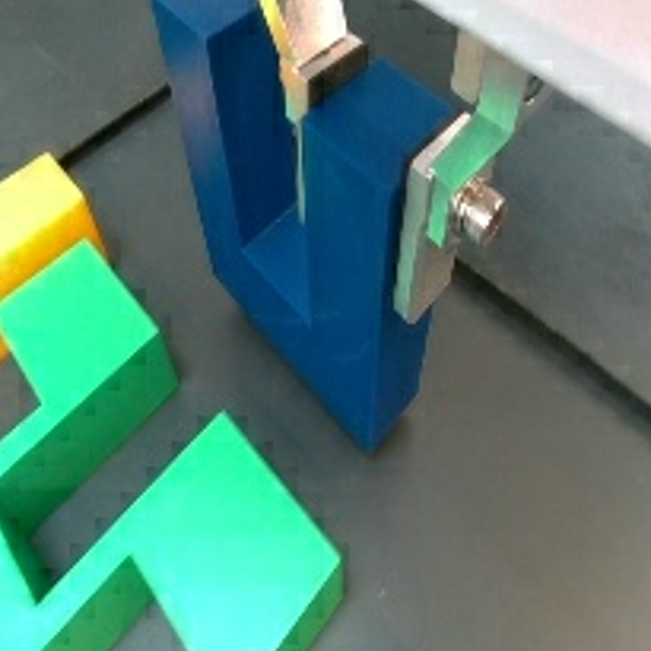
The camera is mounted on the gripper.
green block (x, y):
(230, 557)
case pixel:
Not in the image
